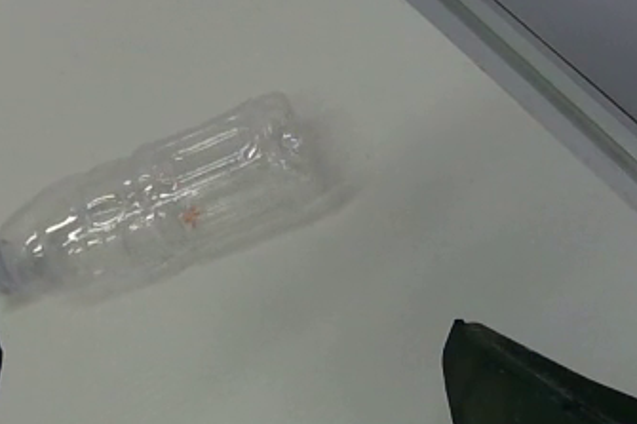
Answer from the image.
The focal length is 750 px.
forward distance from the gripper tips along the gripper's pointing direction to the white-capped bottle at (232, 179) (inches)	9
